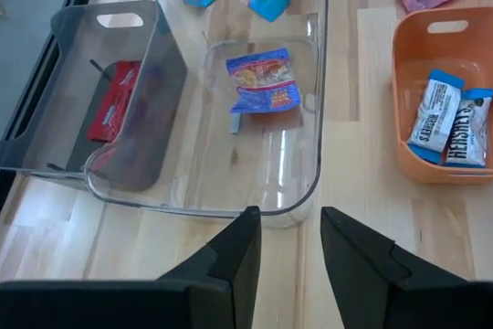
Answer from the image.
1. Moving the red candy packet seen at x=107, y=124 the greatest distance sideways to touch a side border, which border, right or left, would it touch?
[a] left
[b] right
[b] right
2. Suppose the orange tray seen at x=472, y=42 gets bumped leftward in the photo. Does that move it toward the centre?
[a] no
[b] yes
[b] yes
